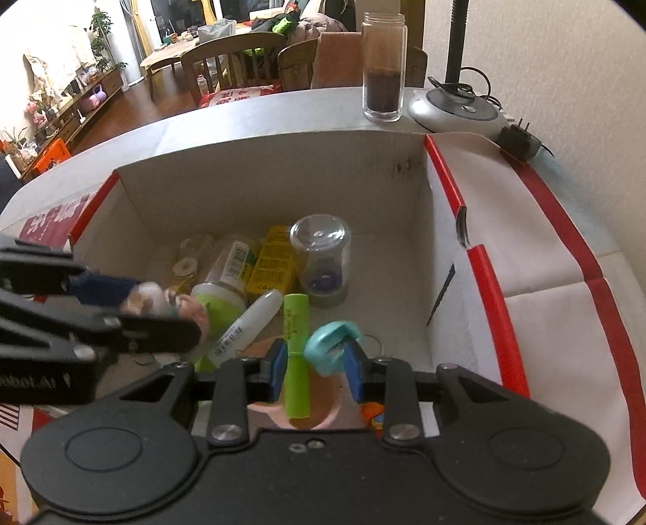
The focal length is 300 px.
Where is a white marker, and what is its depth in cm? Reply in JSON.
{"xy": [246, 327], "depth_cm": 19.4}
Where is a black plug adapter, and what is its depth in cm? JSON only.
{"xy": [519, 141], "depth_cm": 32.7}
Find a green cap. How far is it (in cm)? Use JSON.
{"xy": [224, 311], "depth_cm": 20.7}
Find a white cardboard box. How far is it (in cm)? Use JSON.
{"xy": [263, 182], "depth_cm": 24.1}
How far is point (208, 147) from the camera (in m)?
0.217
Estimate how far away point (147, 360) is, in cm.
22.1
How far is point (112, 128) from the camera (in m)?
2.369
